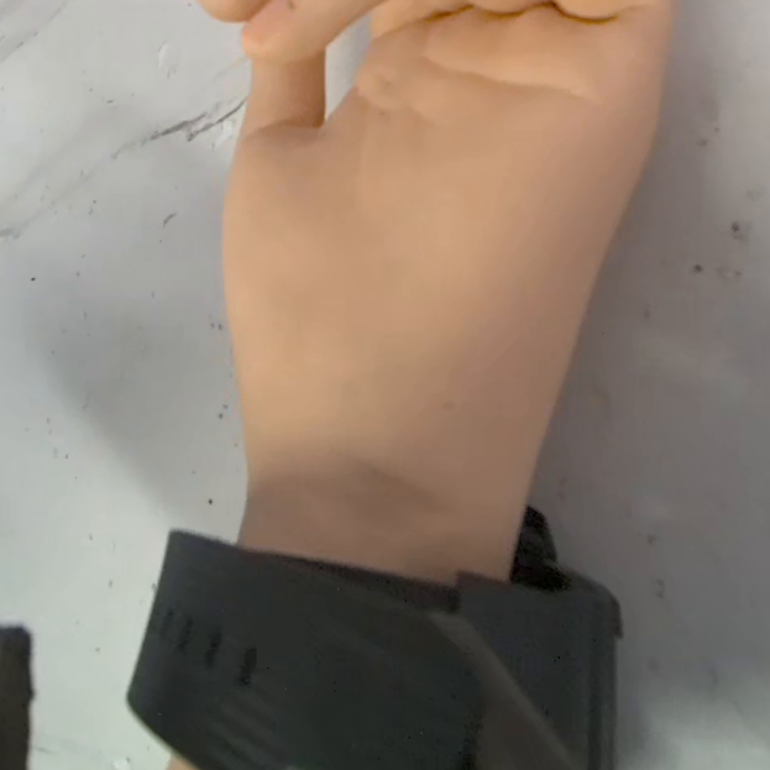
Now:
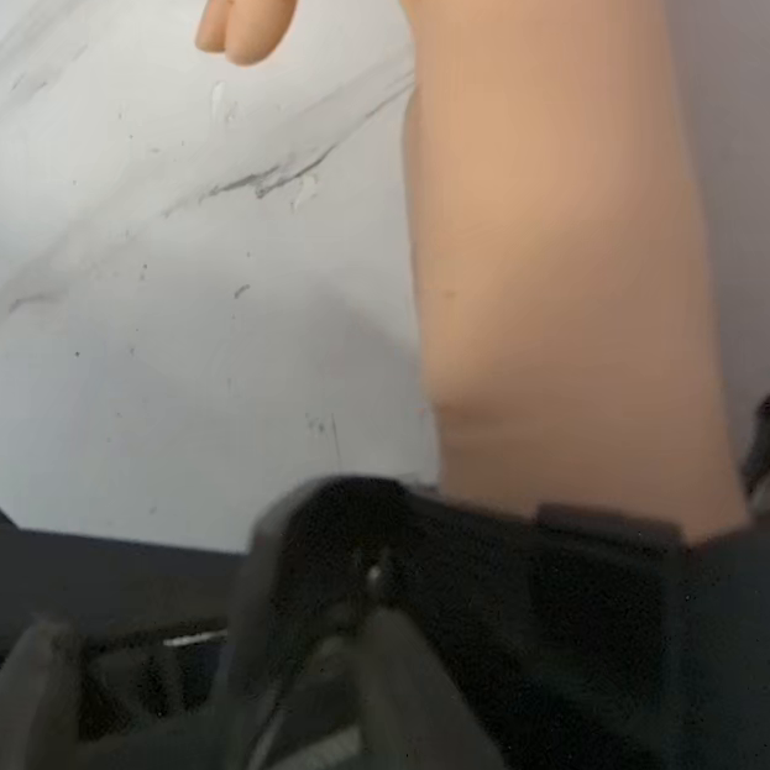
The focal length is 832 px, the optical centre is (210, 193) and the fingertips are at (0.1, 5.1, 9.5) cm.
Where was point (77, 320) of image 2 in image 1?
[34, 251]
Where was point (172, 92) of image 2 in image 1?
[126, 51]
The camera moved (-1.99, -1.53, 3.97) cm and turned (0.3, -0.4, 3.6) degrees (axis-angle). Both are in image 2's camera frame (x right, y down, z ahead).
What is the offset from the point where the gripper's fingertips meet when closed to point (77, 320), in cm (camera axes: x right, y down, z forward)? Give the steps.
Same point in image 1: (34, 251)
Lens distortion: small, but non-square pixels can throw off triangulation
Estimated depth ~ 31.8 cm
Right of the camera ~ -5.1 cm
Down from the camera ~ 4.5 cm
From the fingertips = (right, down, depth) - fingertips = (-5.1, 4.5, 31.8) - (0.1, 5.1, 9.5) = (-5.2, -0.6, 22.3) cm
Between the fingers? no
